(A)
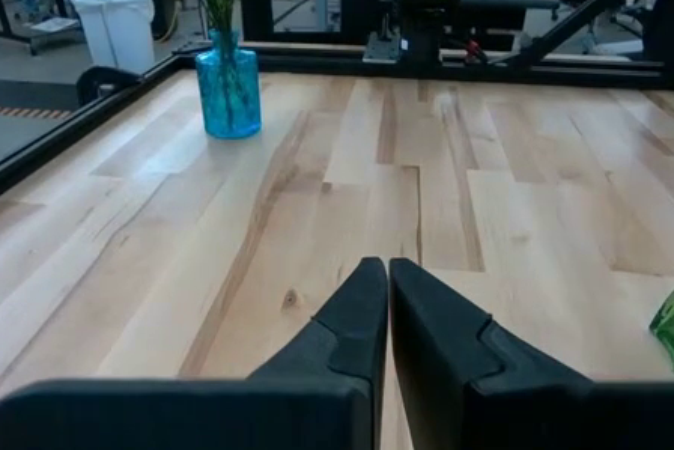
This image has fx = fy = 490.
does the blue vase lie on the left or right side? left
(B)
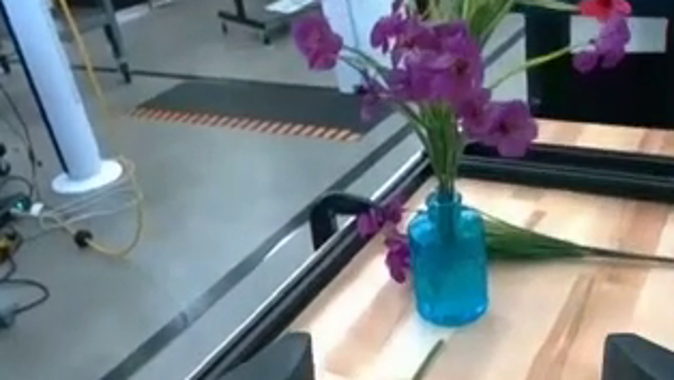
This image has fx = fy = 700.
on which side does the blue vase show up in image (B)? right
